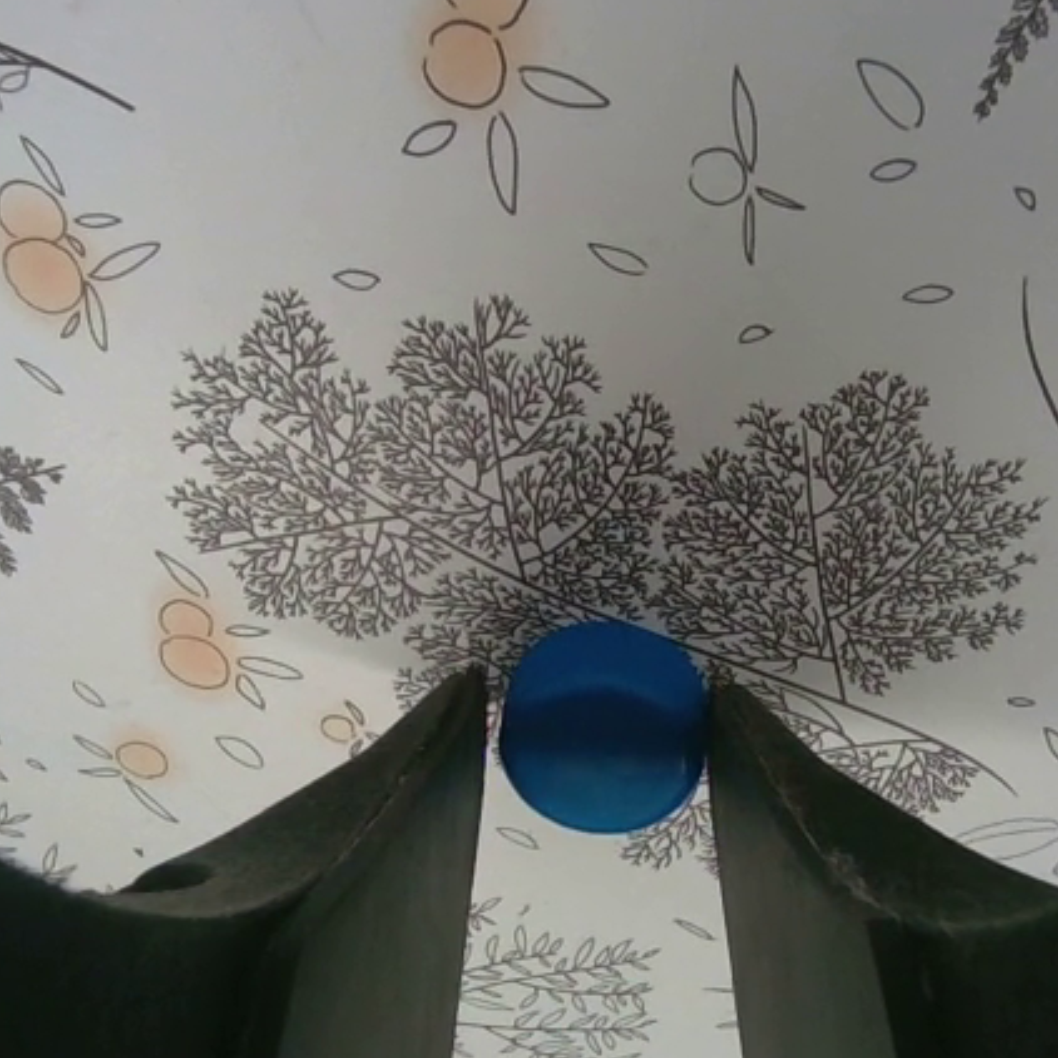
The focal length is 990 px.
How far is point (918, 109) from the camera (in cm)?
11.1
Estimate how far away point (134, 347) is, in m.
0.130
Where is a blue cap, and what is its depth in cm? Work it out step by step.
Pixel: (602, 723)
Endpoints: (604, 620), (604, 833)
Size in the image = 833 - 620 = 213 px
Physical size: about 3.1 cm
Distance from the camera = focal length * physical size / size in the image = 990 * 3.1 / 213 = 14.4 cm
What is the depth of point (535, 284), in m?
0.123
